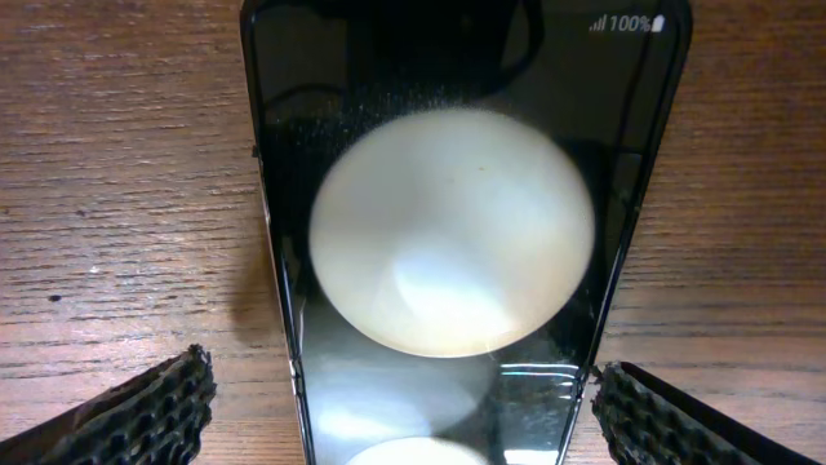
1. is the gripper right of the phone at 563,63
no
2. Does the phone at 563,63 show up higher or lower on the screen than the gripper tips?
higher
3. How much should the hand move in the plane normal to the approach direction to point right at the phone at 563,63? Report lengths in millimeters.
26 to the right; 67 up
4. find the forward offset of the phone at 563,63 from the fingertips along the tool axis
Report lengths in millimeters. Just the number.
6
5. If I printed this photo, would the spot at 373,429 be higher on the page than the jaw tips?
no
